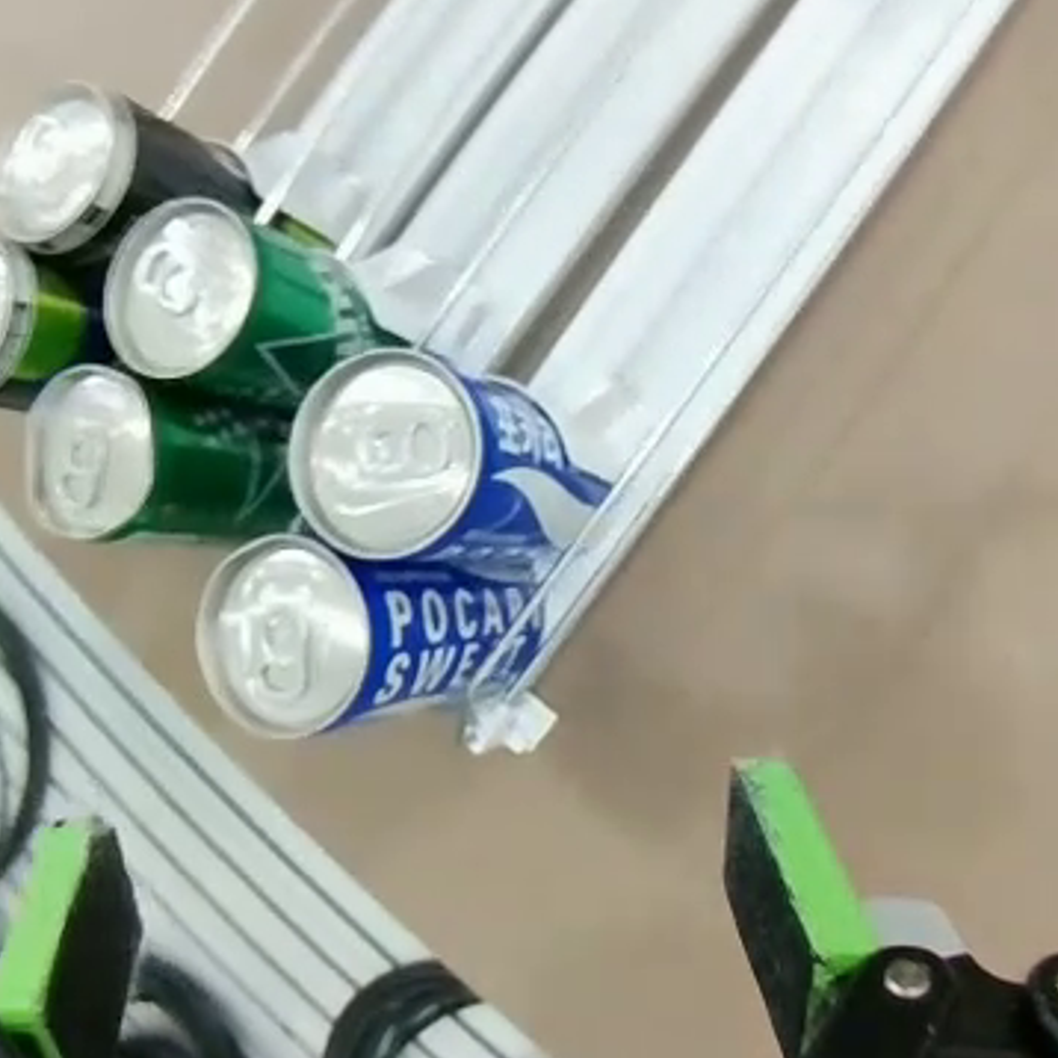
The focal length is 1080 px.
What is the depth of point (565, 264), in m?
0.386
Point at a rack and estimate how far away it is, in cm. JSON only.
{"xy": [521, 90], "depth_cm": 39.5}
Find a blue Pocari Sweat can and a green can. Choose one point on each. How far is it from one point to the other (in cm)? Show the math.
Blue Pocari Sweat can: pixel (424, 459), depth ~ 25.5 cm
Green can: pixel (128, 459), depth ~ 28.5 cm
Difference in the image plane ~ 8.5 cm
Depth difference = 28.5 - 25.5 = 3.0 cm
Straight-line distance = sqrt(difference in the image plane**2 + depth difference**2) = sqrt(8.5**2 + 3.0**2) = 9.0 cm
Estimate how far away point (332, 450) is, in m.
0.263
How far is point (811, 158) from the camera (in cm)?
35.6
